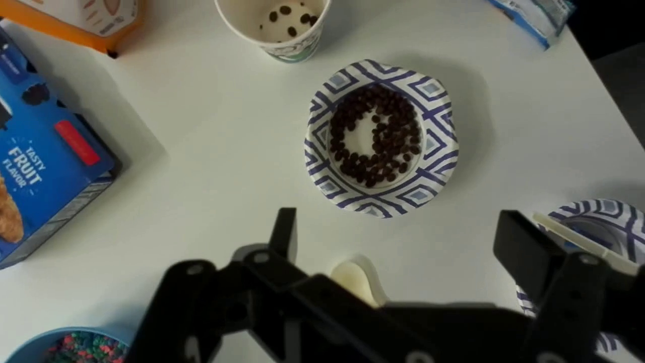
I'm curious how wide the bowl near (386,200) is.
Roughly 14.3 centimetres.
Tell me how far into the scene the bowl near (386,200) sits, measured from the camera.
The depth is 36.3 centimetres.
